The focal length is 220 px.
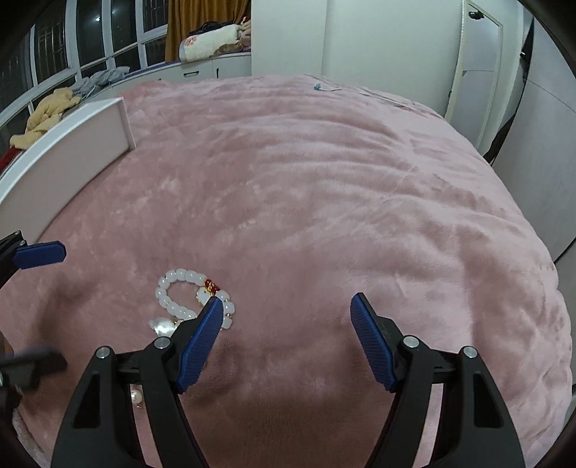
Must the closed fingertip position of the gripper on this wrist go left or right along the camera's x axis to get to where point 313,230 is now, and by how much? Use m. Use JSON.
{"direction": "right", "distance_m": 0.020}

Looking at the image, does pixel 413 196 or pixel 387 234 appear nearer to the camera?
pixel 387 234

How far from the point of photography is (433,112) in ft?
1.537

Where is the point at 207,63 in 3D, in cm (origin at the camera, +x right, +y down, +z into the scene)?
(-57.2, -124.7, 111.7)

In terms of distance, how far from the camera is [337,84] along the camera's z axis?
51.2 cm

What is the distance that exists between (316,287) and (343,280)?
2.1 cm

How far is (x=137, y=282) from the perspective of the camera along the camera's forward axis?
161mm

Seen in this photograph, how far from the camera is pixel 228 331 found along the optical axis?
14.2 cm

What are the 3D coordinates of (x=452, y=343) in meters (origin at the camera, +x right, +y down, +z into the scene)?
(0.124, 0.079, 0.119)

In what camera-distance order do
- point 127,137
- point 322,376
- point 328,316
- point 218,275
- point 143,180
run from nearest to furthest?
1. point 322,376
2. point 328,316
3. point 218,275
4. point 143,180
5. point 127,137

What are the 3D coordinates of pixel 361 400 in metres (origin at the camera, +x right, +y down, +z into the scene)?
(0.046, 0.101, 0.106)

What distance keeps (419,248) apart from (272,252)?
0.128 m

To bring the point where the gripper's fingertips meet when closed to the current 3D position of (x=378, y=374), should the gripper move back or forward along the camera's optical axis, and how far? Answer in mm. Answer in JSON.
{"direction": "back", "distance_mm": 58}

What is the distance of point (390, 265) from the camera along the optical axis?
162mm

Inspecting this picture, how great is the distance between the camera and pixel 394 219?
193 mm

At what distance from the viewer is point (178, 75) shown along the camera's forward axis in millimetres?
1172

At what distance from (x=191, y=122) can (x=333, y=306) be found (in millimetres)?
392

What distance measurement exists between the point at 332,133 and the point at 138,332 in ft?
1.136

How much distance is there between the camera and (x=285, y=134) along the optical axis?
11.90 inches

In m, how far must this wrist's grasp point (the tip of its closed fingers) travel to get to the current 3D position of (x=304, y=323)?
0.026

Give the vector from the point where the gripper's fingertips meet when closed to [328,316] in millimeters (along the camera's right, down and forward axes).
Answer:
(26, 16, 14)

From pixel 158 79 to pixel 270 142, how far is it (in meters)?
1.753

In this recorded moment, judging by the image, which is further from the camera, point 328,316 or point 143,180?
point 143,180

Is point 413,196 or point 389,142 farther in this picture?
point 389,142

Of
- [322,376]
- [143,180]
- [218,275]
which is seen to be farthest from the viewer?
[143,180]

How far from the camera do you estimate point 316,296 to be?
152 mm
